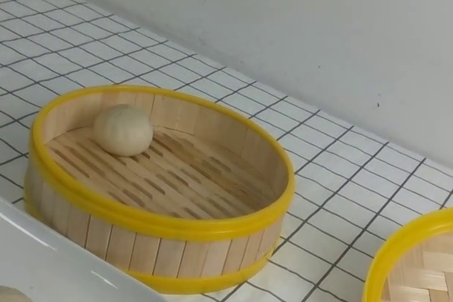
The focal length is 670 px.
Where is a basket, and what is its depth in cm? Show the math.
Location: (201, 203)
Edge pixels: (37, 116), (275, 244)
Span in pixels = √((275 − 37)² + (244 − 116)²) = 270 px
True span ≈ 22.1 cm
Depth = focal length × true span ÷ span in pixels = 670 × 22.1 ÷ 270 = 54.8 cm
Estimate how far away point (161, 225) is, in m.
0.473
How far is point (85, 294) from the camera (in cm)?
47.7
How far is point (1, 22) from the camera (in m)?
0.869
